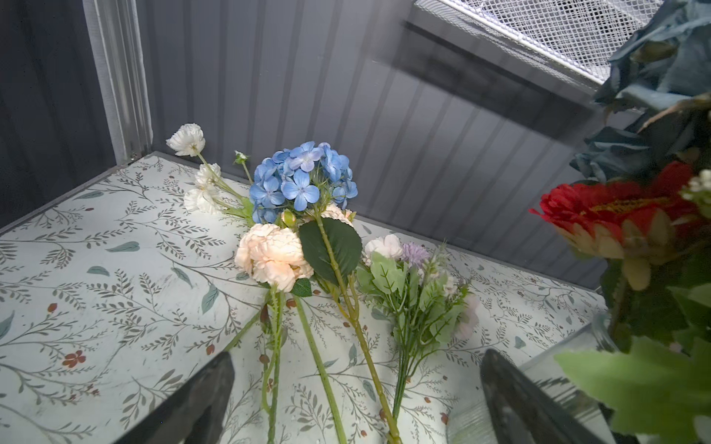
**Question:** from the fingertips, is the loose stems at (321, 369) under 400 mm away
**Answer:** yes

